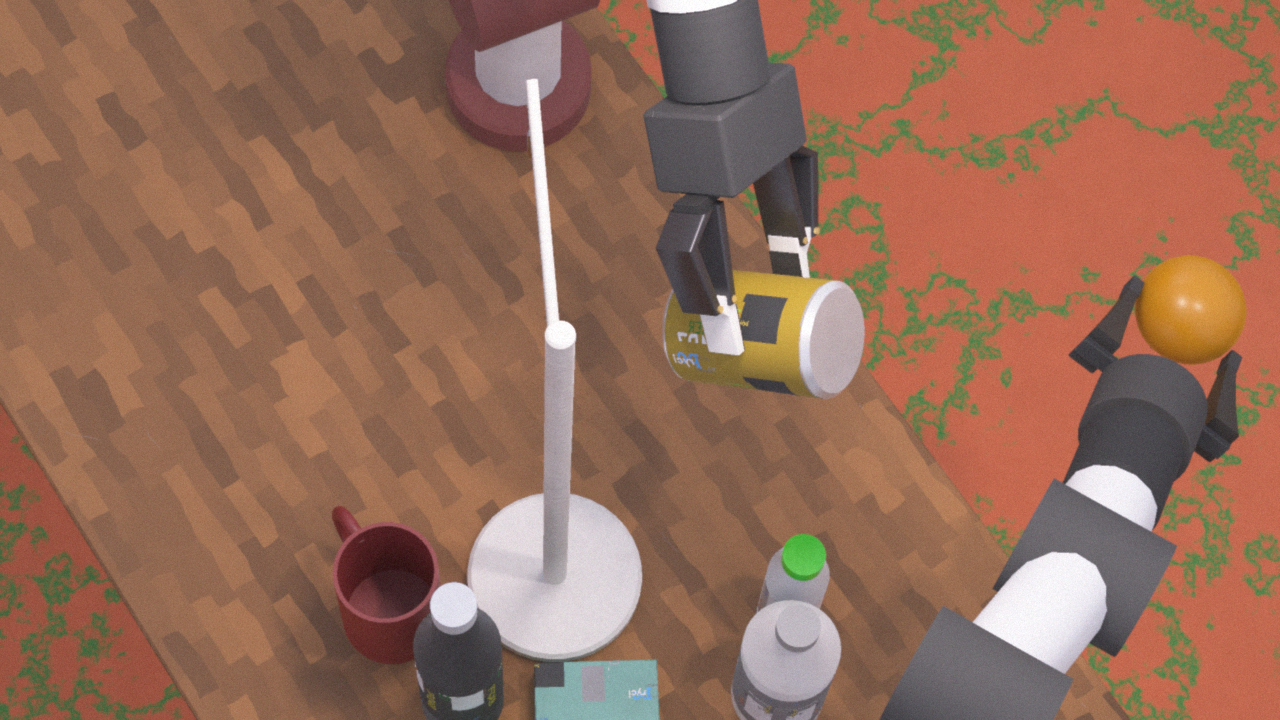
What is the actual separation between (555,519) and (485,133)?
397 millimetres

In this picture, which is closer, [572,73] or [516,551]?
[516,551]

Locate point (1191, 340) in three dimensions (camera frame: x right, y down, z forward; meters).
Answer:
(0.398, -0.014, 1.905)

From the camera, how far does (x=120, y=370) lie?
2.01m

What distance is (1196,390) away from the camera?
5.985 ft

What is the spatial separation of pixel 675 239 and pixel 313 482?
0.51 metres

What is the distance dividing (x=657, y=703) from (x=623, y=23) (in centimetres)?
122.0

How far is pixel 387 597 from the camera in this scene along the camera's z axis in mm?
1944

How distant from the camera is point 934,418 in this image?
2.77m

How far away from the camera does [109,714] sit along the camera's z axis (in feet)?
8.60

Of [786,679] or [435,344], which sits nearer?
[786,679]

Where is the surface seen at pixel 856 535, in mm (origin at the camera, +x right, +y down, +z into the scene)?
(162, 132, 1981)

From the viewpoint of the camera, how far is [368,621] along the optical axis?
6.023ft

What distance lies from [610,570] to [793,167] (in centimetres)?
40.3

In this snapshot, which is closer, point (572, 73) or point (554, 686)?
point (554, 686)

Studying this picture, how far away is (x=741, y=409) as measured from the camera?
2016mm

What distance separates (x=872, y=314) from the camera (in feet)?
9.25
